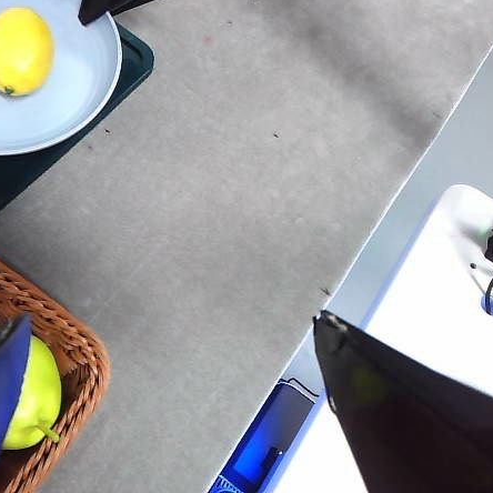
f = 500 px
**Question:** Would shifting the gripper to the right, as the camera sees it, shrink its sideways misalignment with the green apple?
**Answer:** no

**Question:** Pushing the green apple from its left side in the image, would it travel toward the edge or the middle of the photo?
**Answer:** the middle

